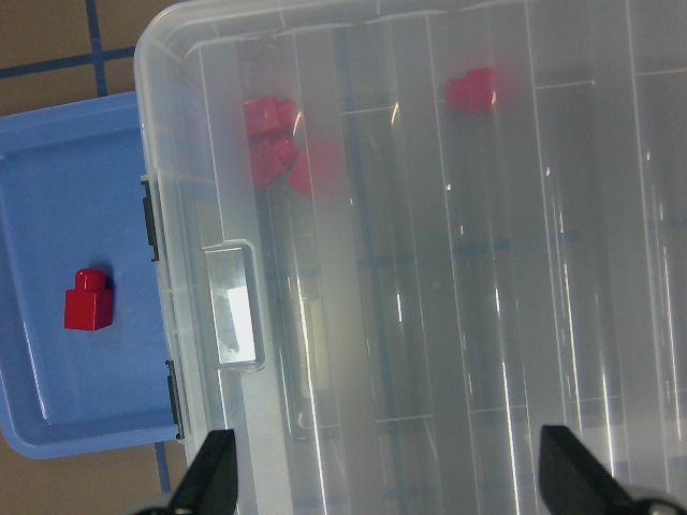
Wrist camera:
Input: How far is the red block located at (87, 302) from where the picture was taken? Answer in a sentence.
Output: From where the picture was taken, the red block located at (87, 302) is about 474 millimeters away.
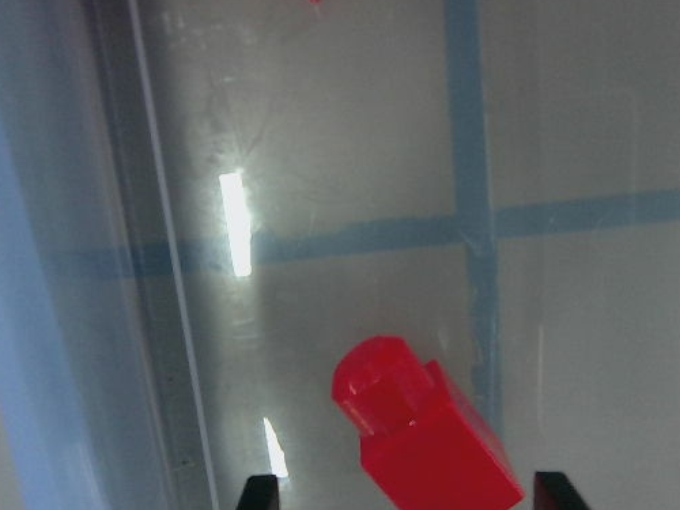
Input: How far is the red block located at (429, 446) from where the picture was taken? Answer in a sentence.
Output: From where the picture was taken, the red block located at (429, 446) is about 172 millimeters away.
